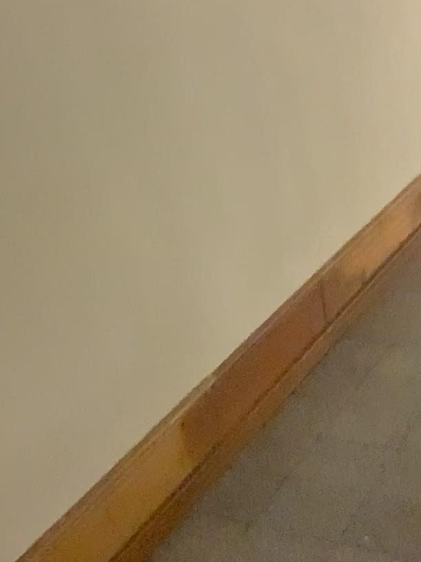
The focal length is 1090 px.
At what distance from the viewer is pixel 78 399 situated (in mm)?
2277

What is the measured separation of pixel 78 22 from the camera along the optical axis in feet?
7.15

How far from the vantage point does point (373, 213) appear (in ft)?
12.4

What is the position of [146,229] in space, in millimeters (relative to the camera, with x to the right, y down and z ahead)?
(-144, -117, 2462)

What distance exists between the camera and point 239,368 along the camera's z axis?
286cm

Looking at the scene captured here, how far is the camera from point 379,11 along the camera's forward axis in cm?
369

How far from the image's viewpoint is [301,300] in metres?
3.22

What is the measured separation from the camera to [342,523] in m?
2.49

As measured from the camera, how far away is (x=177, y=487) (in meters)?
2.59

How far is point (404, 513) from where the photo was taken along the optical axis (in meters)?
2.50
